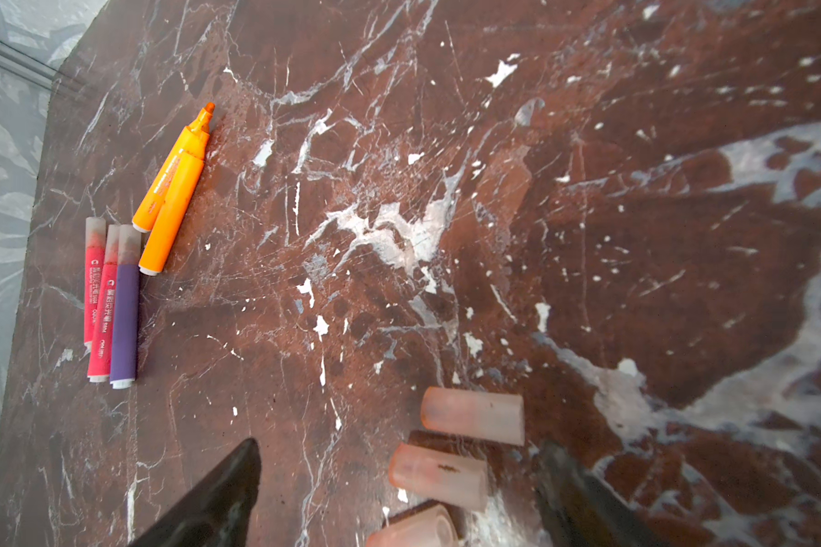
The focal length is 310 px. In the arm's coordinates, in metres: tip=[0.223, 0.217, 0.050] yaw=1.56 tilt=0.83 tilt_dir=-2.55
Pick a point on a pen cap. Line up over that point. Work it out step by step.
Pen cap: pixel (129, 235)
Going straight down, the gripper lands at: (437, 425)
Error right in the picture ≈ -0.288 m
Error up in the picture ≈ 0.121 m
Picture right, in the arm's axes = (cos(yaw), sin(yaw)) = (cos(1.56), sin(1.56)) = (0.011, 1.000)
Picture up, in the arm's axes = (-sin(yaw), cos(yaw)) = (-1.000, 0.011)
Move = error right × picture right + error up × picture up = -0.288 × (0.011, 1.000) + 0.121 × (-1.000, 0.011) = (-0.124, -0.287) m
Target = tip + move = (0.223, 0.217) + (-0.124, -0.287) = (0.099, -0.070) m
Length of the move = √((-0.124)² + (-0.287)²) = 0.313 m
Lined up to begin with (within 0.02 m)? 0.313 ≥ 0.02, so no
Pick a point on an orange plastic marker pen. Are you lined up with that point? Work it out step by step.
Orange plastic marker pen: pixel (156, 250)
Going straight down, the gripper lands at: (437, 425)
Error right in the picture ≈ -0.232 m
Error up in the picture ≈ 0.100 m
Picture right, in the arm's axes = (cos(yaw), sin(yaw)) = (cos(1.56), sin(1.56)) = (0.011, 1.000)
Picture up, in the arm's axes = (-sin(yaw), cos(yaw)) = (-1.000, 0.011)
Move = error right × picture right + error up × picture up = -0.232 × (0.011, 1.000) + 0.100 × (-1.000, 0.011) = (-0.103, -0.231) m
Target = tip + move = (0.223, 0.217) + (-0.103, -0.231) = (0.120, -0.014) m
Length of the move = √((-0.103)² + (-0.231)²) = 0.253 m
Lined up (within 0.02 m)? 0.253 ≥ 0.02, so no
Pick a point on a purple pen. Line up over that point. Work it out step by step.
Purple pen: pixel (123, 369)
Going straight down, the gripper lands at: (437, 425)
Error right in the picture ≈ -0.266 m
Error up in the picture ≈ 0.012 m
Picture right, in the arm's axes = (cos(yaw), sin(yaw)) = (cos(1.56), sin(1.56)) = (0.011, 1.000)
Picture up, in the arm's axes = (-sin(yaw), cos(yaw)) = (-1.000, 0.011)
Move = error right × picture right + error up × picture up = -0.266 × (0.011, 1.000) + 0.012 × (-1.000, 0.011) = (-0.015, -0.266) m
Target = tip + move = (0.223, 0.217) + (-0.015, -0.266) = (0.208, -0.049) m
Length of the move = √((-0.015)² + (-0.266)²) = 0.266 m
Lined up to begin with (within 0.02 m)? 0.266 ≥ 0.02, so no
